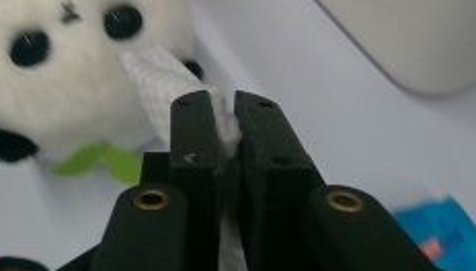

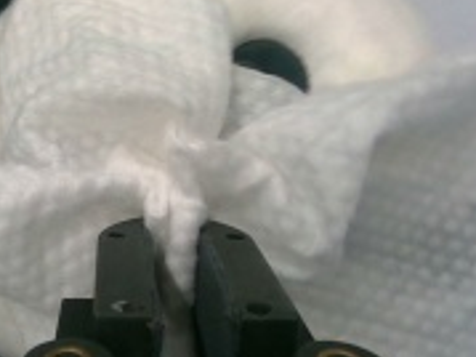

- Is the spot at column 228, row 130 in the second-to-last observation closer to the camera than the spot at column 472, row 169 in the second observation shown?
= yep
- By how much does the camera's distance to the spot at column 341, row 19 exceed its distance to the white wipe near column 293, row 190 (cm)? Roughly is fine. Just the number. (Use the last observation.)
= 3
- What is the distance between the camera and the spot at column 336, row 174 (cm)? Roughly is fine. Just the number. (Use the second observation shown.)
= 11
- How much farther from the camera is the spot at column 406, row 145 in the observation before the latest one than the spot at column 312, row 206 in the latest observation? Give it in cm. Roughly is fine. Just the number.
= 19
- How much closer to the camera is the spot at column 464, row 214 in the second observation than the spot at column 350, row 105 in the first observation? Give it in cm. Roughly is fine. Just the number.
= 19
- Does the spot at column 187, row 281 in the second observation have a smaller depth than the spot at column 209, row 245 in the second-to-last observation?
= nope
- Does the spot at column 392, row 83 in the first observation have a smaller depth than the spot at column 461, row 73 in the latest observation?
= nope
